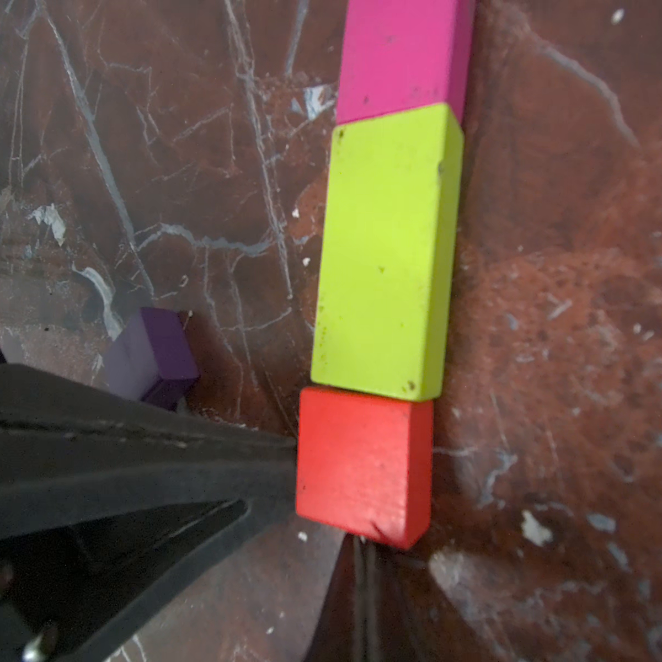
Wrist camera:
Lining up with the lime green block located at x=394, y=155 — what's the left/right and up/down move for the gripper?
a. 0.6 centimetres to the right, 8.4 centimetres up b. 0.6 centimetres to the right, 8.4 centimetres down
a. 0.6 centimetres to the right, 8.4 centimetres up

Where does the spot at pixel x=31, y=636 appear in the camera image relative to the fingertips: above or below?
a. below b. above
a. below

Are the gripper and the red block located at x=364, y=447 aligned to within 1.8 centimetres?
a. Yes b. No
b. No

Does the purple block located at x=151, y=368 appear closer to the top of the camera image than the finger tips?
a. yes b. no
a. yes

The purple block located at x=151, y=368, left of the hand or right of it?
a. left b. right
a. left

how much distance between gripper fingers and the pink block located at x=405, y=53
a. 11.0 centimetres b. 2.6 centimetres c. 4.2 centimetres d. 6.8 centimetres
a. 11.0 centimetres

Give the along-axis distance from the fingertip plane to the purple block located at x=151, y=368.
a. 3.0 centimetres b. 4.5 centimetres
b. 4.5 centimetres

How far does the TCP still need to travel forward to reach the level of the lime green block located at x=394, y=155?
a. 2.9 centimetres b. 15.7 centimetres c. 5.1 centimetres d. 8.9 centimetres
a. 2.9 centimetres

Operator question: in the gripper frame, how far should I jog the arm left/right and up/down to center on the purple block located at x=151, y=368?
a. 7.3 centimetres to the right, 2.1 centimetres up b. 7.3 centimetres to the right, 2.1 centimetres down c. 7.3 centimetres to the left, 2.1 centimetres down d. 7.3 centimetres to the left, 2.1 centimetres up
d. 7.3 centimetres to the left, 2.1 centimetres up

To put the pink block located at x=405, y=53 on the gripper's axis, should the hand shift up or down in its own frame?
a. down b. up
b. up

